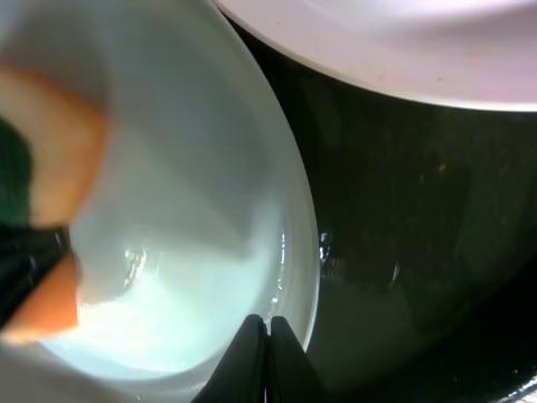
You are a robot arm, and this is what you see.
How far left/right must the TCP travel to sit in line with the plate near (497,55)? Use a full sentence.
The arm's lateral step to align the jaws with the plate near (497,55) is 54 mm right.
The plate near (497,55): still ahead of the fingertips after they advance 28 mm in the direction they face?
Nope
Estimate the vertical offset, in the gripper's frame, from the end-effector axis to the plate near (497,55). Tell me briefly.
It's 67 mm up in the gripper's frame.
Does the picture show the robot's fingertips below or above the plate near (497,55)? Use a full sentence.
The robot's fingertips appear below the plate near (497,55) in the picture.
